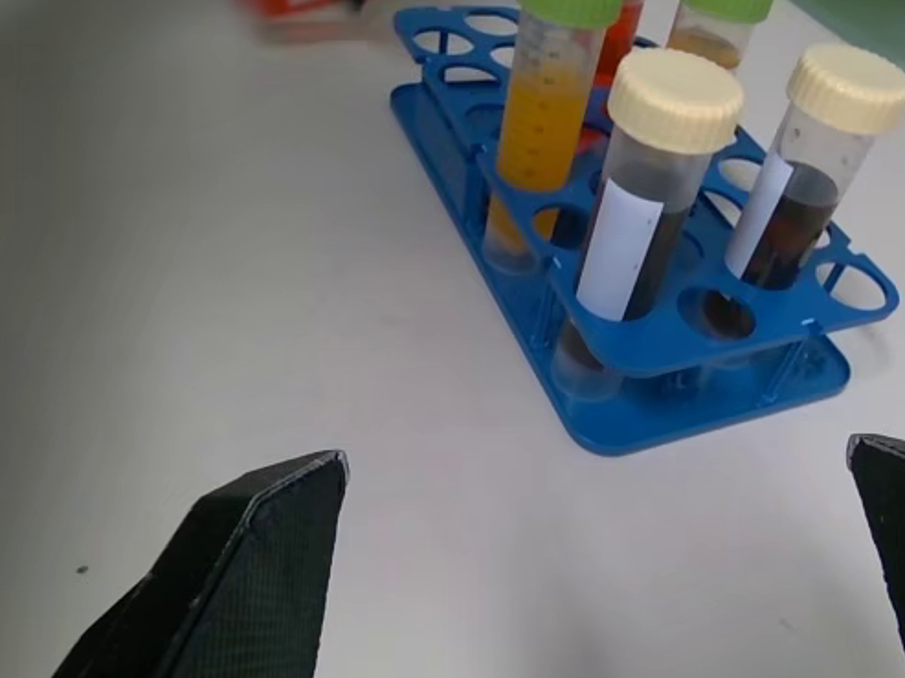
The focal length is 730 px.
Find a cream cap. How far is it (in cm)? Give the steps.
Pixel: (672, 100)
Edges: (613, 86), (736, 117)
Apparent size = √((736 - 613)² + (117 - 86)²) = 127 px
Actual size ≈ 3.2 cm
Depth = focal length × actual size / apparent size = 730 × 3.2 / 127 = 18.4 cm
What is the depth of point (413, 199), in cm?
32.8
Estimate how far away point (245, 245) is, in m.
0.291
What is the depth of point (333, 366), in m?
0.260
